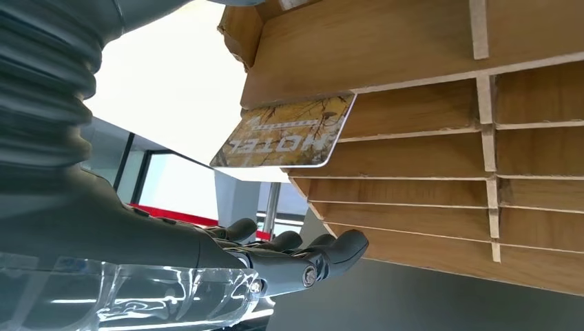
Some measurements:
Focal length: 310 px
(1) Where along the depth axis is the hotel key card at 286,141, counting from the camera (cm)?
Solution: 11.9
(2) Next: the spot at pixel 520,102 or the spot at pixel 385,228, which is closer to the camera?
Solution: spot at pixel 520,102
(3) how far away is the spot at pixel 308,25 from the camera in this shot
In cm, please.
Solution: 14.8
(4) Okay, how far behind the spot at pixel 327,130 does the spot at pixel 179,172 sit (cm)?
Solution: 296.1
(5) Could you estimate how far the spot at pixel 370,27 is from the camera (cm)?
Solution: 12.7
